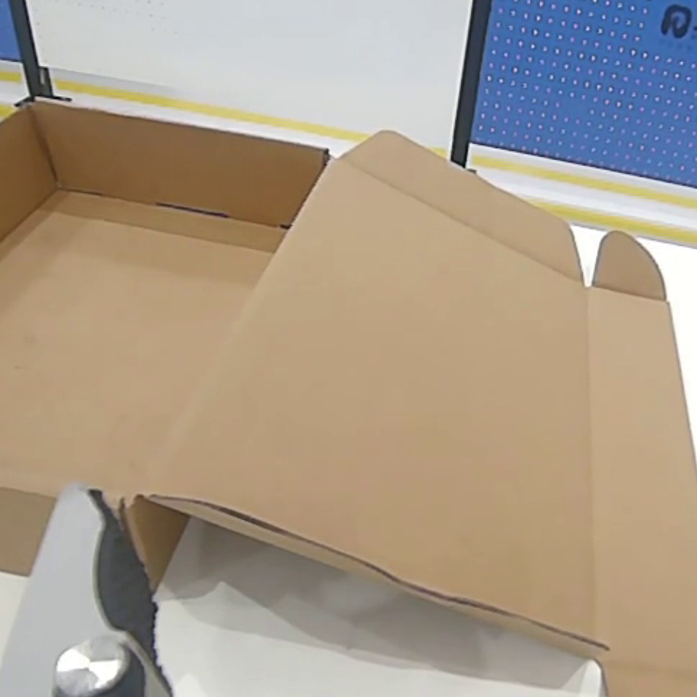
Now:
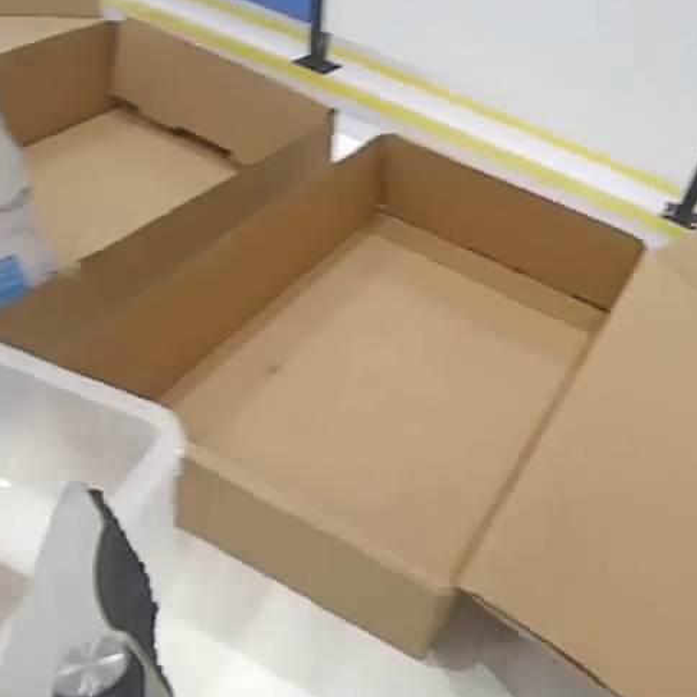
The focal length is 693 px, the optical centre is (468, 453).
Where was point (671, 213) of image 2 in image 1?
hidden
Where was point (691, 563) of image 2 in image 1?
[407, 422]
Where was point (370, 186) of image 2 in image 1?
[35, 162]
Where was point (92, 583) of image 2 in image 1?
on the gripper
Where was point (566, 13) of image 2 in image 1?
[287, 0]
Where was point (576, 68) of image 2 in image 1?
[313, 53]
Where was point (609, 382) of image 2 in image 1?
[297, 277]
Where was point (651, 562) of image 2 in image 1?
[360, 428]
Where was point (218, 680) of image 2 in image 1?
out of view
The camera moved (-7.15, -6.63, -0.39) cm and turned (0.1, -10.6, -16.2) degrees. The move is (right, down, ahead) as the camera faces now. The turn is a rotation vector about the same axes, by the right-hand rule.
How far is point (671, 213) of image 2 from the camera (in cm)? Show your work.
In image 1: hidden, so can't triangulate
Estimated depth ≈ 234.7 cm
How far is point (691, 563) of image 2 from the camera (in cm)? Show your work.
In image 1: (407, 422)
Lens distortion: small
Without the rotation = (407, 422) rotated by (-0.1, 10.6, 16.2) degrees = (545, 425)
Shift in x = 545 − 691 = -146 px
Pixels from centre = 545 − 468 = 77 px
Depth = (focal length × move right − pixels from centre × move ahead) ÷ shift = (693 × (-7.15) − 77 × (-0.39)) ÷ (-146) = (-4954.95 − (-30.03)) ÷ (-146) = -4924.92 ÷ (-146) = 33.7 cm
